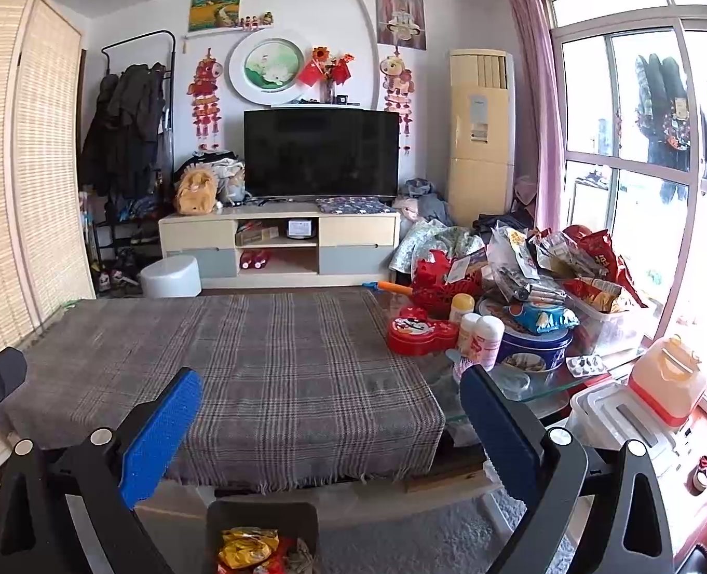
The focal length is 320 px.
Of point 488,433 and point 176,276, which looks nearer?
point 488,433

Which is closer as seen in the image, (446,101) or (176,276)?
(176,276)

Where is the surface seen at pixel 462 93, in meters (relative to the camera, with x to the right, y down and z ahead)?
(0.771, -1.307, 1.808)

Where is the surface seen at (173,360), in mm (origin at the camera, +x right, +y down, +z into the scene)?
(-368, 154, 573)

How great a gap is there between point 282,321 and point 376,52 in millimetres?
2237

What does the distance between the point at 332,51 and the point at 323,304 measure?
6.803ft

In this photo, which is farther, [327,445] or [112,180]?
[112,180]

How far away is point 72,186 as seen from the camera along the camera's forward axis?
2.780 ft

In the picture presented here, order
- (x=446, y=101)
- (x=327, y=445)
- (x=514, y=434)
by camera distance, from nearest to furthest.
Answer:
(x=514, y=434) → (x=327, y=445) → (x=446, y=101)

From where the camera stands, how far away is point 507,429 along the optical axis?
0.082 meters

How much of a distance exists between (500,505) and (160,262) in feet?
6.392

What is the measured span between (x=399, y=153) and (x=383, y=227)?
0.764 meters

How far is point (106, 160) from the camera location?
1528 millimetres

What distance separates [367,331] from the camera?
731 millimetres

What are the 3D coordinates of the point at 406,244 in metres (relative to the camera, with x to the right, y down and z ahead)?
(0.335, -0.266, 1.974)

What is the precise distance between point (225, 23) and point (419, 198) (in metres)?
2.018

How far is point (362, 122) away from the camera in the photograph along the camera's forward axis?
6.731ft

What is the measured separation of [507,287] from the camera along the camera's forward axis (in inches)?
24.99

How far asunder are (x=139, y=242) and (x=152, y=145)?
0.726 m

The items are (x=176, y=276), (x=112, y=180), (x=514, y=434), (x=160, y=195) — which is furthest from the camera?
(x=160, y=195)

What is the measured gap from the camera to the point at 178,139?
194.4 centimetres

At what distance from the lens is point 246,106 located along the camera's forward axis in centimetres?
196.4

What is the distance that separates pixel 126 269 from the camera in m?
1.886
